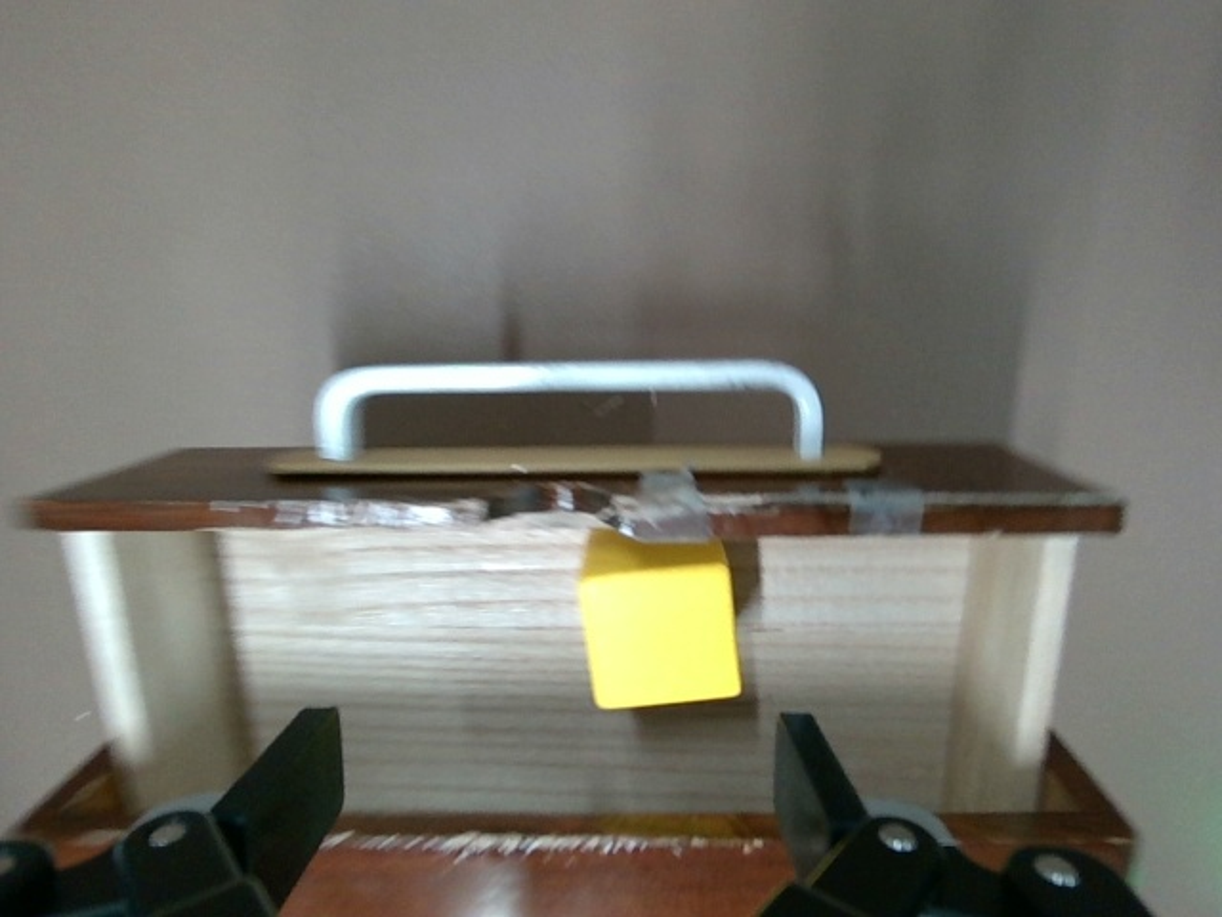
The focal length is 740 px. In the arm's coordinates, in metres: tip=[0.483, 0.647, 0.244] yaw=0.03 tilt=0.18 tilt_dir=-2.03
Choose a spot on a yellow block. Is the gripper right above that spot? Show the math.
Yellow block: at (655, 600)
Going straight down, the gripper lands at: (599, 585)
Offset right in the image: about 0.018 m
Offset up in the image: about -0.005 m
Image right, in the arm's axes = (cos(yaw), sin(yaw)) = (cos(0.03), sin(0.03)) = (1.000, 0.030)
Image up, in the arm's axes = (-sin(yaw), cos(yaw)) = (-0.030, 1.000)
Move = offset right * image right + offset up * image up = 0.018 * (1.000, 0.030) + (-0.005) * (-0.030, 1.000) = (0.018, -0.004) m
Goal = tip + move = (0.483, 0.647) + (0.018, -0.004) = (0.501, 0.643) m
Distance to move = sqrt(0.018^2 + (-0.004)^2) = 0.018 m
Lined up (within 0.02 m)? 0.018 < 0.02, so yes
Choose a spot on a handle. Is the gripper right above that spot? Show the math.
Handle: at (337, 405)
Going straight down, the gripper lands at: (599, 585)
Offset right in the image: about -0.088 m
Offset up in the image: about 0.055 m
Image right, in the arm's axes = (cos(yaw), sin(yaw)) = (cos(0.03), sin(0.03)) = (1.000, 0.030)
Image up, in the arm's axes = (-sin(yaw), cos(yaw)) = (-0.030, 1.000)
Move = offset right * image right + offset up * image up = -0.088 * (1.000, 0.030) + 0.055 * (-0.030, 1.000) = (-0.090, 0.052) m
Goal = tip + move = (0.483, 0.647) + (-0.090, 0.052) = (0.393, 0.699) m
Distance to move = sqrt((-0.090)^2 + 0.052^2) = 0.104 m
Lined up (within 0.02 m)? 0.104 >= 0.02, so no
